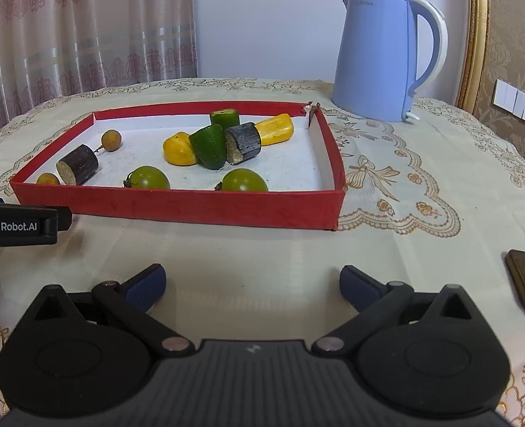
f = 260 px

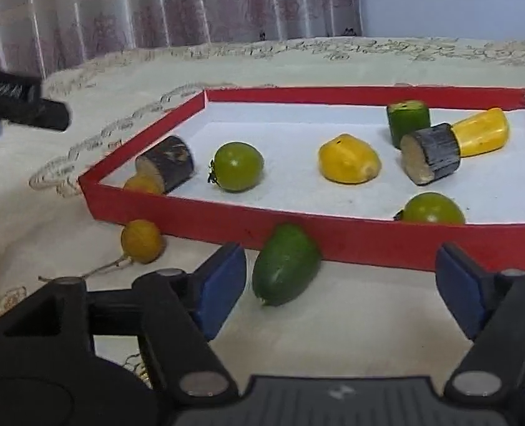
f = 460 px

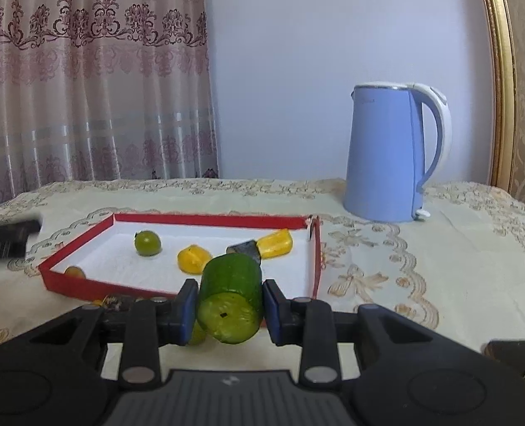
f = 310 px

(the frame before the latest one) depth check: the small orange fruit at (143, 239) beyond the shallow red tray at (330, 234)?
Yes.
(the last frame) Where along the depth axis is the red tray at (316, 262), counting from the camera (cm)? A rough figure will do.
33 cm.
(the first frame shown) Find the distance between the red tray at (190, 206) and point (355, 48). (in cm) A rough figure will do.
38 cm.
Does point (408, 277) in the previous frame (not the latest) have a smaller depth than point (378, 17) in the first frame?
Yes.
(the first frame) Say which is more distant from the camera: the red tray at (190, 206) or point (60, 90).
Point (60, 90).
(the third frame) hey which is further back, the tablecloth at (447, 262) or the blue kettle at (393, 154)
The blue kettle.
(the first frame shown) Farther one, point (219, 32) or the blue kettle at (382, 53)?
Point (219, 32).
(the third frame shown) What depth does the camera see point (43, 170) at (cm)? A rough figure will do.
95 cm.
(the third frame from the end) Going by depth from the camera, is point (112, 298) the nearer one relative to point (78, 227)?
Yes.
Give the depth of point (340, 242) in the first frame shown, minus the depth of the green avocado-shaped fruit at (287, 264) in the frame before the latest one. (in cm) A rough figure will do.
-5 cm.
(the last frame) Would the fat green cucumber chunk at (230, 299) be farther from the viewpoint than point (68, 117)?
No.
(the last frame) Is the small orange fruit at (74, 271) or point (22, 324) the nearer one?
Point (22, 324).
